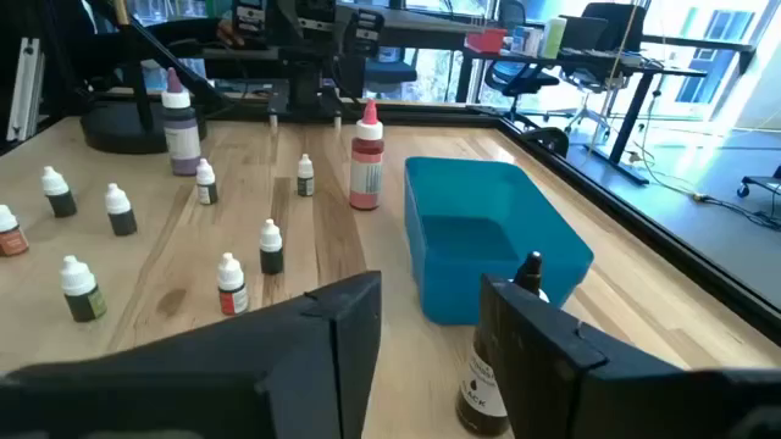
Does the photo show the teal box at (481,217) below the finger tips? No.
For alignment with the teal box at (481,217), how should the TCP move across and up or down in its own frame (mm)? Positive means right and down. 86, 102
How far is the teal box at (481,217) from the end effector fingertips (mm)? 363
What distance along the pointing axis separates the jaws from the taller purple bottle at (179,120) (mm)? 358
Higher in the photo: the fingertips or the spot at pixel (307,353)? The fingertips.
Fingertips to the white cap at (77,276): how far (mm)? 268
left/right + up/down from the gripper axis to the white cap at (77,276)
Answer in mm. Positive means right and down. -222, 69
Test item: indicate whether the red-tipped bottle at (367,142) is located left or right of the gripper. left
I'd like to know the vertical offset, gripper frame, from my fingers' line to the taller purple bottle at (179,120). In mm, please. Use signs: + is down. -7
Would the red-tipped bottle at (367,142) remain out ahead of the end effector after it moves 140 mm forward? Yes.
